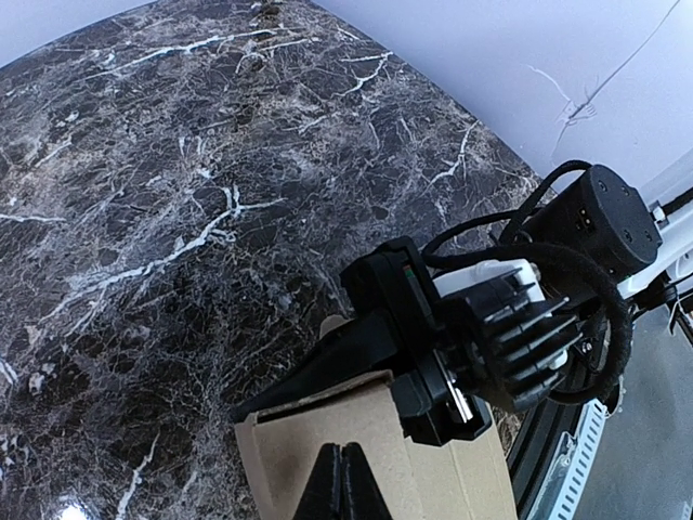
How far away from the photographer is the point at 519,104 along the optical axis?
52.3cm

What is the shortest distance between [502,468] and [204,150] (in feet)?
1.24

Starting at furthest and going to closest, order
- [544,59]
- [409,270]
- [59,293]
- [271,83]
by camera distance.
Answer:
[544,59] > [271,83] > [59,293] > [409,270]

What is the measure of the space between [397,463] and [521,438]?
0.27 meters

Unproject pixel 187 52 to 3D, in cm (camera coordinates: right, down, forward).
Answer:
(-18.3, -25.6, 38.0)

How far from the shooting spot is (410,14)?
0.53 metres

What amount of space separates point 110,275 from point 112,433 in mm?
117

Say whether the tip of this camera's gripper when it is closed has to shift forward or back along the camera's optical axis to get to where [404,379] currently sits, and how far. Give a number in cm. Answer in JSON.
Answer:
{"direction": "forward", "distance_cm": 4.8}

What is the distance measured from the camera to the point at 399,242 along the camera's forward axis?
0.539ft

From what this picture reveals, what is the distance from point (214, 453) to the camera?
21.9cm

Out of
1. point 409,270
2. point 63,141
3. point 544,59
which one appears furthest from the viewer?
point 544,59

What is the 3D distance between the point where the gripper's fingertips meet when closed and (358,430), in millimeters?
22

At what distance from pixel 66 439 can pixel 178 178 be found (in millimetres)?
230

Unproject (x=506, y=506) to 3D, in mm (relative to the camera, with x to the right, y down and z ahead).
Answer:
(133, 192, 228)

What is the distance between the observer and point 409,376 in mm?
141

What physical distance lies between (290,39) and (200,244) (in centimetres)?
34.5

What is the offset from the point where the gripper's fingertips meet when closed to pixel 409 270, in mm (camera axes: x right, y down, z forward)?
(29, -50, 65)

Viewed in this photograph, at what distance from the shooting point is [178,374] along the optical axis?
0.23 m

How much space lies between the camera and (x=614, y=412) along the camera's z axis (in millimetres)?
348

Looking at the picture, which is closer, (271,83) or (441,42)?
(271,83)

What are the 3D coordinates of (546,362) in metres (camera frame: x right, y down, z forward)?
(0.049, 0.023, 0.075)

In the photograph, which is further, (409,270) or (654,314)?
(654,314)

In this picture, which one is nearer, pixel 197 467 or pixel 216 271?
pixel 197 467

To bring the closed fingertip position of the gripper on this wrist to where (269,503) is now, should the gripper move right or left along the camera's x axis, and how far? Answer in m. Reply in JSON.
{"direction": "left", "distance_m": 0.025}

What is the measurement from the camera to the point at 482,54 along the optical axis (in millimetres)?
505

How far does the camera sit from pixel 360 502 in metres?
0.06

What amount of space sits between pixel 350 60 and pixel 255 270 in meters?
0.35
